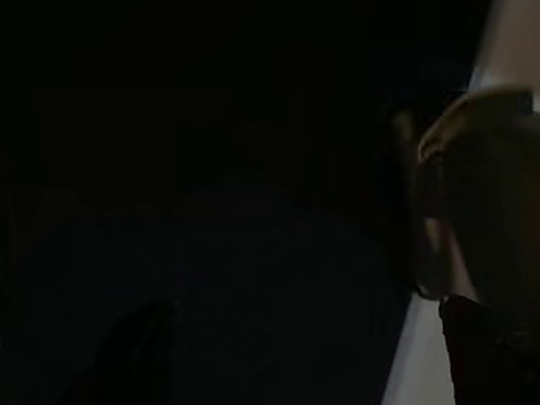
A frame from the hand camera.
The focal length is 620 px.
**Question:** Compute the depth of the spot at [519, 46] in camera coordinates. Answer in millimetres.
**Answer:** 577 mm.

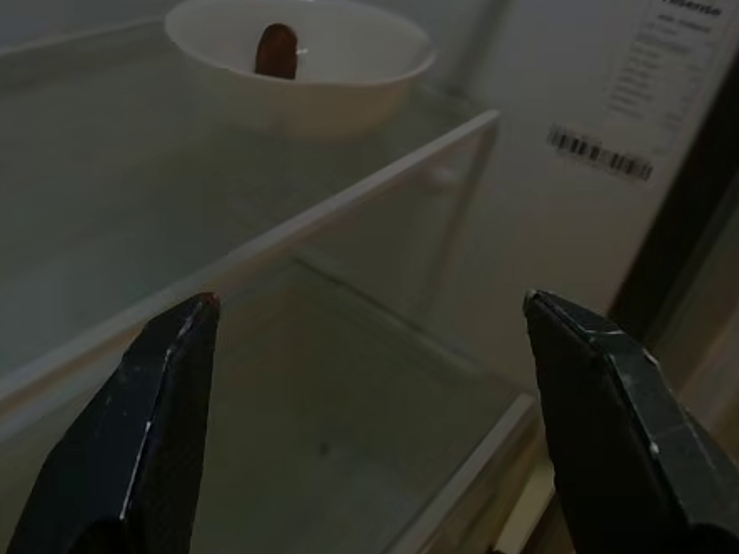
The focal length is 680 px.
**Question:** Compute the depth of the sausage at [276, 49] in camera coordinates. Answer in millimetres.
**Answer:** 388 mm.

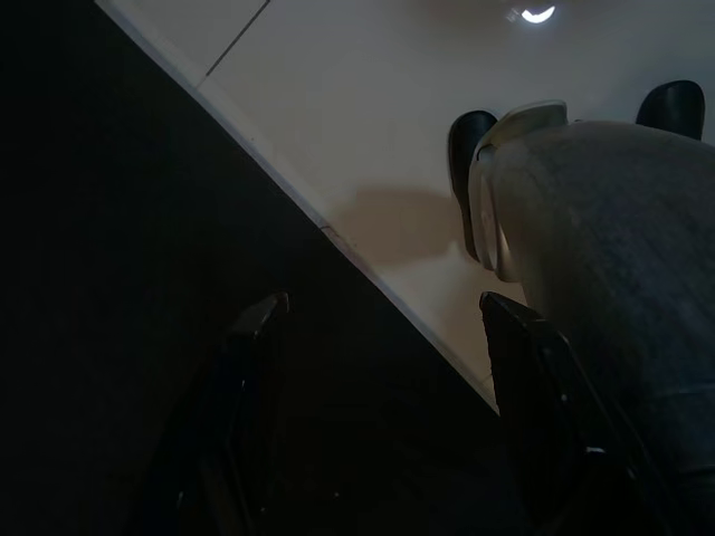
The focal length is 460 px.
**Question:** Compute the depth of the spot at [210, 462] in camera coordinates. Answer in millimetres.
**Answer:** 66 mm.

